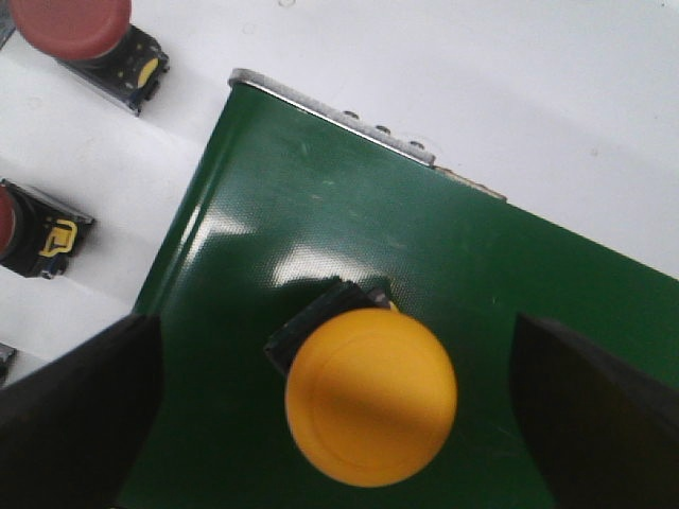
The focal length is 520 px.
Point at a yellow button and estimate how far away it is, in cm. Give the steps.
Pixel: (371, 391)
Edge pixels: (371, 309), (371, 486)
Size in the image = 486 − 309 = 177 px
Physical size ≈ 3.7 cm
Depth = focal length × physical size ÷ size in the image = 520 × 3.7 ÷ 177 = 10.9 cm
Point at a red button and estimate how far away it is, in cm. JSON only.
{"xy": [67, 29], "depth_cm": 17.1}
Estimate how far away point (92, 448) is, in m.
0.078
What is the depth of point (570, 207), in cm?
27.8
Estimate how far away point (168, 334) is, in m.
0.176
